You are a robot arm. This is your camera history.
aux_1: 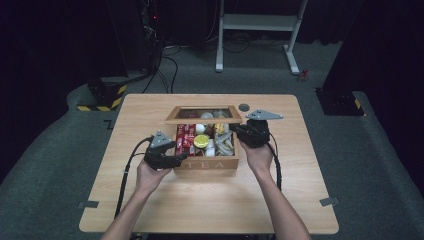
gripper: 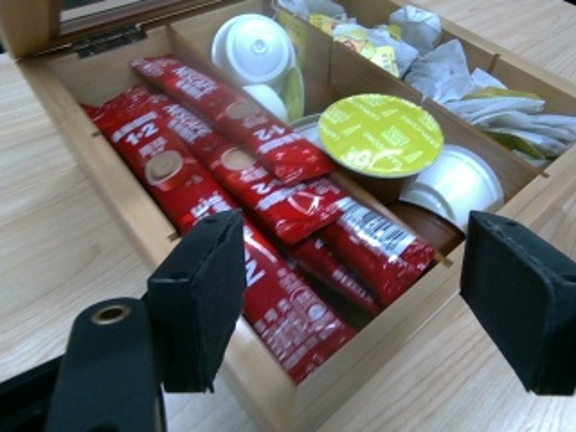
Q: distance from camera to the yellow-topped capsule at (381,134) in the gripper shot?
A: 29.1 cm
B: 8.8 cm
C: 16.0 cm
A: C
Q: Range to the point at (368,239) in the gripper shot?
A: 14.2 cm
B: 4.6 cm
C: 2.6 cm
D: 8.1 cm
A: A
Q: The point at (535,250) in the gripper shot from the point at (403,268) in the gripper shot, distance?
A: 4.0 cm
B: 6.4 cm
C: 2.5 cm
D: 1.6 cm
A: B
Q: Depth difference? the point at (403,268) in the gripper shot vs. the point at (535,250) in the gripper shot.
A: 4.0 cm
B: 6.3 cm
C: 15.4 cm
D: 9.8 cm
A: B
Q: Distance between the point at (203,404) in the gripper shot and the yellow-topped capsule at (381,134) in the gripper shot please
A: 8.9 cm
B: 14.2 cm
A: B
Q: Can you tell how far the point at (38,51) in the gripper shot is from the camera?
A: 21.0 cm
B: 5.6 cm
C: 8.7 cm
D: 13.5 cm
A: A
